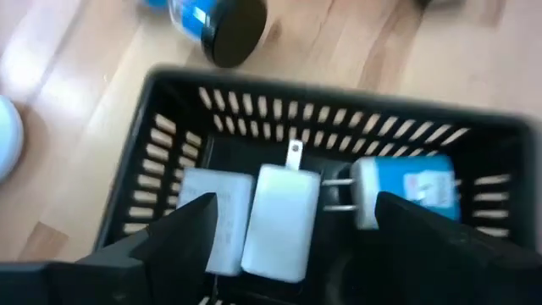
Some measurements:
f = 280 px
The white charger block @ (279, 234) is roughly 2.6 cm across.
The estimate for the length of the white charger block @ (279, 234) is 4.4 cm.
Seen from the camera, the white charger block @ (279, 234) lies at a depth of 11.2 cm.
